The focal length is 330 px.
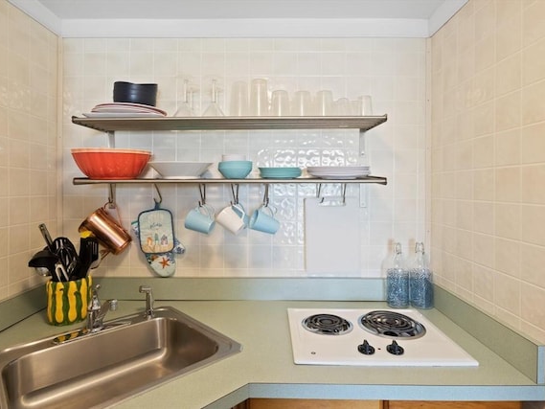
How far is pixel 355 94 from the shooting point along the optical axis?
1.53m

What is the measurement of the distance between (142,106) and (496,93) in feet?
4.02

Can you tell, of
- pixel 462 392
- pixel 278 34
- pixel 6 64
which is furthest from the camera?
pixel 278 34

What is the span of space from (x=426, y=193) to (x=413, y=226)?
166 mm

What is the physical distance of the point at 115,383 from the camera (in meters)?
1.15

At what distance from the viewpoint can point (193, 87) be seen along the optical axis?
148cm

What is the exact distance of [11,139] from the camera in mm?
1241

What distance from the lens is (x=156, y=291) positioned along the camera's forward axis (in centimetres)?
149

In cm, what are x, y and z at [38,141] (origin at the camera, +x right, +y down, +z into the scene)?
(-99, -27, 138)

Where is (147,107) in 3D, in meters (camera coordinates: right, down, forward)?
(-0.47, -0.37, 1.25)

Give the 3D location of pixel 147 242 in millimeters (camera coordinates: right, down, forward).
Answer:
(-548, 169, 1447)

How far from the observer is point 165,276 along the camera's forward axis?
1.50 meters

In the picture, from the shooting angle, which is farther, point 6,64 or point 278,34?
point 278,34

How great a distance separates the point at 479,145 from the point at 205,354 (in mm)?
1217

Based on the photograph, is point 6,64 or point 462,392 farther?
point 6,64

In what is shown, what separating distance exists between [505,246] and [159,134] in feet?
4.64

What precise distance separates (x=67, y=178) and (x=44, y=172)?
102mm

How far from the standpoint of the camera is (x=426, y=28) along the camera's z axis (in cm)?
150

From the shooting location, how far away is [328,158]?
1524mm

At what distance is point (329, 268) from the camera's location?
152 centimetres

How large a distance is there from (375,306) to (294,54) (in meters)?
1.20

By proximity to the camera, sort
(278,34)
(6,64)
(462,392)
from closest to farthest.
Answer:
1. (462,392)
2. (6,64)
3. (278,34)

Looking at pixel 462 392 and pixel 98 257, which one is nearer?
pixel 462 392
